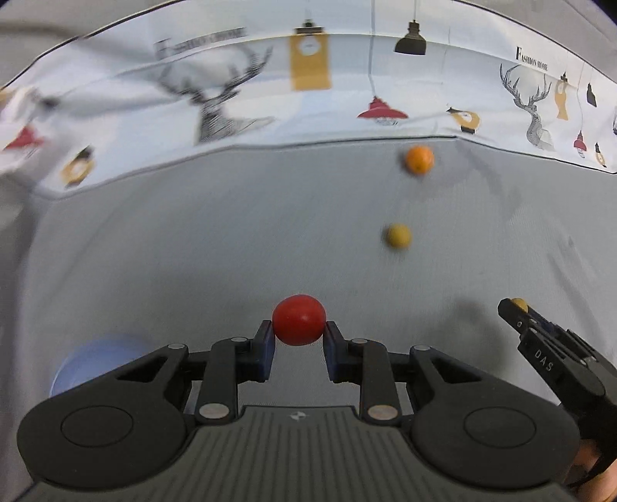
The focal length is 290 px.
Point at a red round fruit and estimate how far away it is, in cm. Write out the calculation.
Position in the image: (299, 319)
Opposite edges: (272, 320), (326, 320)
Apparent size = 326 − 272 = 54 px
True size ≈ 2.6 cm
Depth = focal length × true size / apparent size = 290 × 2.6 / 54 = 14.0 cm
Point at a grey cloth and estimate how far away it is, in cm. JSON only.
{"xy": [192, 251], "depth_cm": 28.6}
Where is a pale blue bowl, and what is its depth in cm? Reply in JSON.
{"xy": [96, 363], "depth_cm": 21.9}
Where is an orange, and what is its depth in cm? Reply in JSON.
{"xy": [420, 159], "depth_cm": 31.6}
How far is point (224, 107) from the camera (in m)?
0.370
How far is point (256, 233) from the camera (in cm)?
29.6
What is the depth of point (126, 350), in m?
0.220
